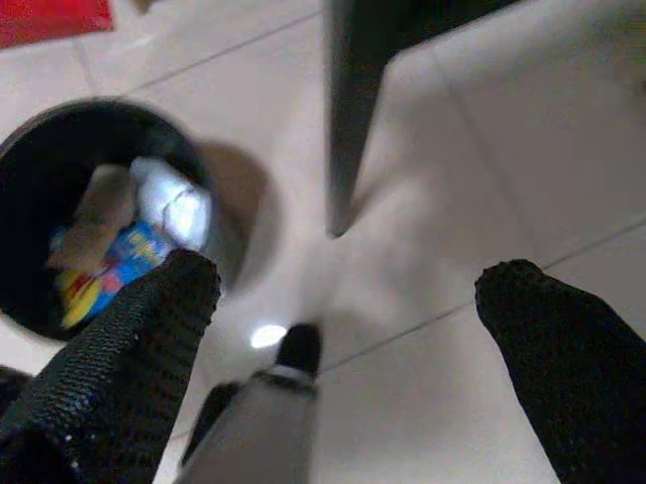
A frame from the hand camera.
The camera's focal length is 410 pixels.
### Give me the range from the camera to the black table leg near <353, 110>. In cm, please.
22.6

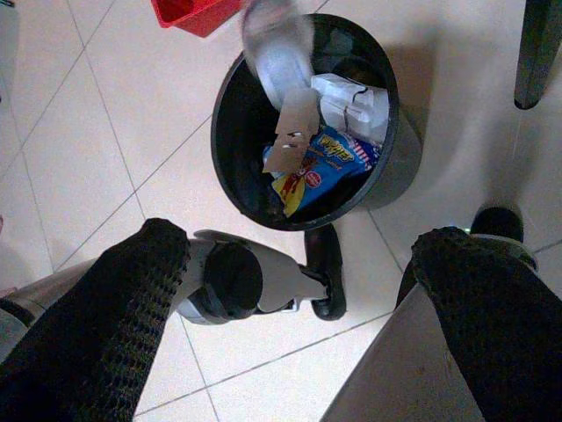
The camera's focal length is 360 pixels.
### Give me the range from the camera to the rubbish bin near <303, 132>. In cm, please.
50.3

